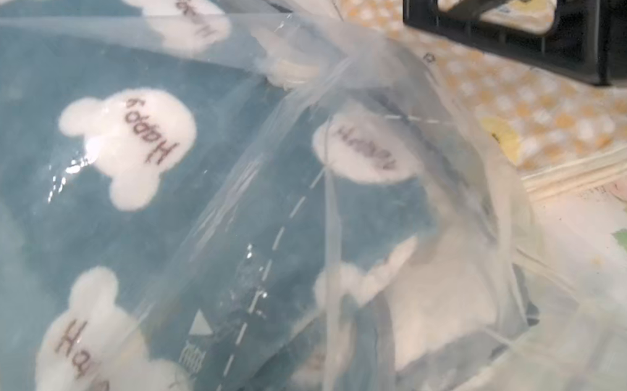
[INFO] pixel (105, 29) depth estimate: 215 millimeters
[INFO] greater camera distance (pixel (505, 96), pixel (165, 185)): pixel (505, 96)
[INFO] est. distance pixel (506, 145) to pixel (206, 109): 264 millimeters
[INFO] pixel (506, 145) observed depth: 350 millimeters
